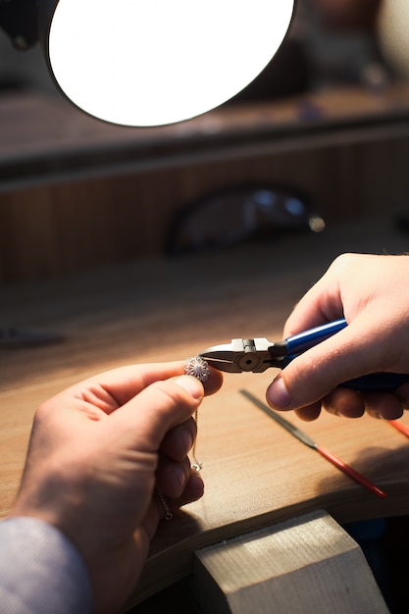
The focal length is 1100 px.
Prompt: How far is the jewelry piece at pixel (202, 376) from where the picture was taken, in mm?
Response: 678 millimetres

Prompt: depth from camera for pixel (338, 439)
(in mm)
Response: 725 millimetres

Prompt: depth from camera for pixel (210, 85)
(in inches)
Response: 29 inches

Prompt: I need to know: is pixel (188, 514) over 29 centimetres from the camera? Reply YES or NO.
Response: YES

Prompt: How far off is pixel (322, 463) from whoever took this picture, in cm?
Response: 70 centimetres

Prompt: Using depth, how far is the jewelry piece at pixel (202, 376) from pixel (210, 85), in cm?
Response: 21 centimetres

